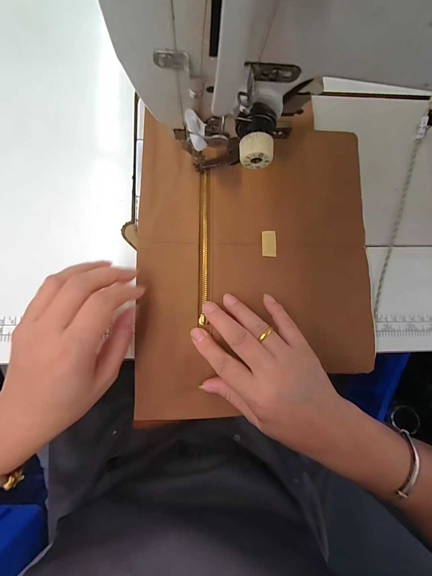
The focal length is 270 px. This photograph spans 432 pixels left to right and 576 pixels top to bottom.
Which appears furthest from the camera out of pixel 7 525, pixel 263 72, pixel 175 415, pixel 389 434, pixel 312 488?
pixel 7 525

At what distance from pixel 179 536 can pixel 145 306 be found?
0.186 meters

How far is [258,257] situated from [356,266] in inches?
4.04

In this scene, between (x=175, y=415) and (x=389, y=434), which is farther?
(x=175, y=415)

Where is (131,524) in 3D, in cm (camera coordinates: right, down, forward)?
(-6.8, 19.1, 21.8)

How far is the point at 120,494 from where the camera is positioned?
0.853 feet

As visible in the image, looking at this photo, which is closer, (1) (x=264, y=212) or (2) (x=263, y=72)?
(2) (x=263, y=72)

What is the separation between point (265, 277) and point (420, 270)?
0.553 feet

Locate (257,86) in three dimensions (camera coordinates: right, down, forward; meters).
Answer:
(0.023, -0.112, 0.149)

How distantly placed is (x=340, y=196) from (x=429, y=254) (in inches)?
4.44

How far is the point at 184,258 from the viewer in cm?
27.3

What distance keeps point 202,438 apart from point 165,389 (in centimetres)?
15.6

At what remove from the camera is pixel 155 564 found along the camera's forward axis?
0.628ft

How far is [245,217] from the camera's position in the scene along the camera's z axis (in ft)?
0.931

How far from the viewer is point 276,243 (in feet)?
0.914

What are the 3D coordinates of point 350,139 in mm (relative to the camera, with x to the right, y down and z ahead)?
(151, -167, 302)

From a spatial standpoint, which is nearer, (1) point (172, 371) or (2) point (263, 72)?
(2) point (263, 72)

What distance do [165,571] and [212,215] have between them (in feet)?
0.950

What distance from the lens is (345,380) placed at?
0.801 m

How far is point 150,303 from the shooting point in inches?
10.31

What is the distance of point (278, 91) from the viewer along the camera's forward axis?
153mm

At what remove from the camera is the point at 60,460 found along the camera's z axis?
366 mm

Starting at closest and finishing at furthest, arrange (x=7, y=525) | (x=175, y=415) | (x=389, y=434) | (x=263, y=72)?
(x=263, y=72) → (x=389, y=434) → (x=175, y=415) → (x=7, y=525)
